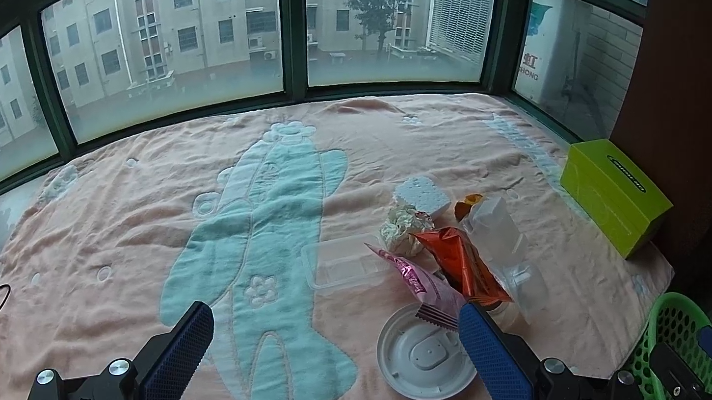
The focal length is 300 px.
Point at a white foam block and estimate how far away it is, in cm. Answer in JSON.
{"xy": [416, 192], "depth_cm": 38.2}
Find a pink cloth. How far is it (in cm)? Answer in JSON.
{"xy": [87, 261], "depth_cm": 31.8}
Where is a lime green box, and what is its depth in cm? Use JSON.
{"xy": [585, 181], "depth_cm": 38.4}
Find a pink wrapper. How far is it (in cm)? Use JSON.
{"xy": [433, 291], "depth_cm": 19.7}
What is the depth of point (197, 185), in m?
0.436
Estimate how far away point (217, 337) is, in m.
0.265
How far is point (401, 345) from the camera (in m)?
0.258
